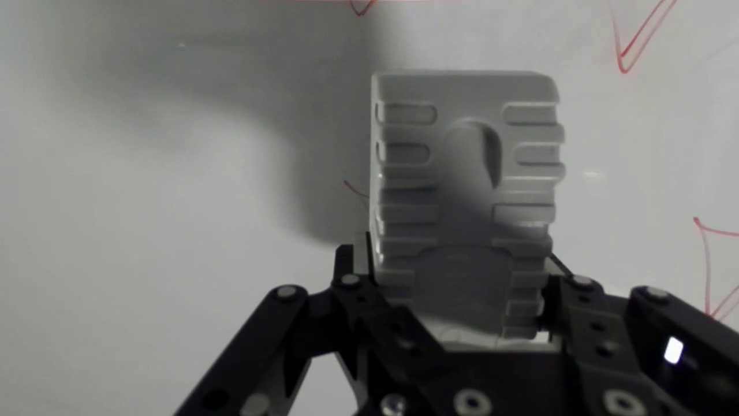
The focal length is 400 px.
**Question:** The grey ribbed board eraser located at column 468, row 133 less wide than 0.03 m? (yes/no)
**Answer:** No.

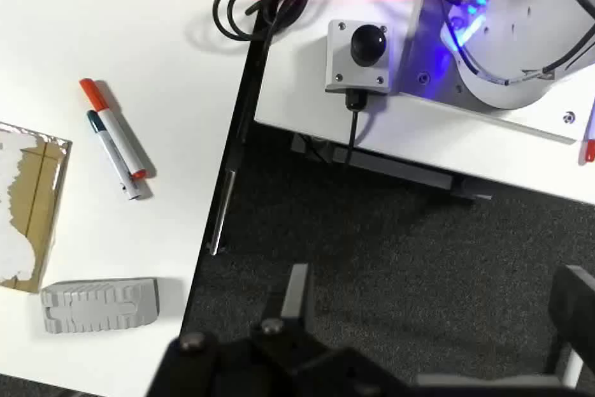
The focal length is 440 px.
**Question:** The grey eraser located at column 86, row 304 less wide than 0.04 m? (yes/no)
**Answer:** No.

